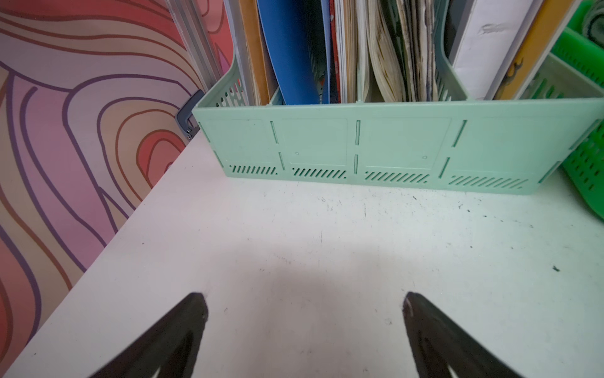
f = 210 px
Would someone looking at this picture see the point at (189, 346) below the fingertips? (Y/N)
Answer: Y
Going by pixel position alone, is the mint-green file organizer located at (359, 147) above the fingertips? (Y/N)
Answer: Y
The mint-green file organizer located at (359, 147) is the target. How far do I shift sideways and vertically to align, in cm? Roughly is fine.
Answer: right by 5 cm / up by 3 cm
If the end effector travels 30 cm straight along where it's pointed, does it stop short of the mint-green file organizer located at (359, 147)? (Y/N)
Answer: N
